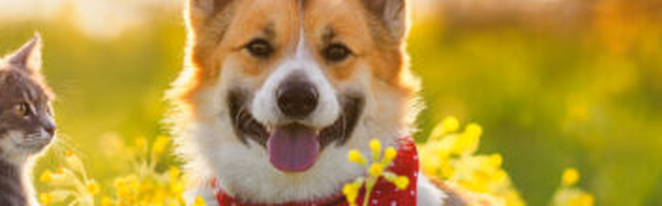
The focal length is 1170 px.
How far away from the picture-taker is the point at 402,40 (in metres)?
3.92

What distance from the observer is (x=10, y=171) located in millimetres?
3437

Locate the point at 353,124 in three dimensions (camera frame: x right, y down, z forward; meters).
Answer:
(0.07, 0.07, 3.60)

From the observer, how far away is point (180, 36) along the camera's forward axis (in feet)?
39.7

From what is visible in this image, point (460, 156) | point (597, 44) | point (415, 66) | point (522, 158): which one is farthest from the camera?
point (597, 44)

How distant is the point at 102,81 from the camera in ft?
35.0

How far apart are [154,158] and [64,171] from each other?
218 mm

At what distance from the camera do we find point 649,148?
8.07 metres

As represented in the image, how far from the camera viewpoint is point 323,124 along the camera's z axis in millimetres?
3436

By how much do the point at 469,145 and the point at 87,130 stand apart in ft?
13.6

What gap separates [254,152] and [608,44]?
32.2 ft

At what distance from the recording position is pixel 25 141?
3270 millimetres

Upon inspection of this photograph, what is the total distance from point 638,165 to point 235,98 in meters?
4.36

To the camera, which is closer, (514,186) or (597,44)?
(514,186)

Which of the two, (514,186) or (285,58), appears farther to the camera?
(514,186)

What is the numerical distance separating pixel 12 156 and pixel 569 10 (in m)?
11.5

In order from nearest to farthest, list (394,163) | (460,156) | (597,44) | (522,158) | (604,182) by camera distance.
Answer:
(394,163) < (460,156) < (604,182) < (522,158) < (597,44)

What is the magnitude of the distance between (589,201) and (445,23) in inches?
432

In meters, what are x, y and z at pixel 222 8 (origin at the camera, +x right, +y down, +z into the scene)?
(-0.36, -0.31, 3.87)

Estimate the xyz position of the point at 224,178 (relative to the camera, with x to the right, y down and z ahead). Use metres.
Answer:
(-0.34, 0.24, 3.66)

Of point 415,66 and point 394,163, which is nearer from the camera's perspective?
point 394,163

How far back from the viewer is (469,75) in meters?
10.3

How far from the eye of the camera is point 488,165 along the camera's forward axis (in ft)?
13.4
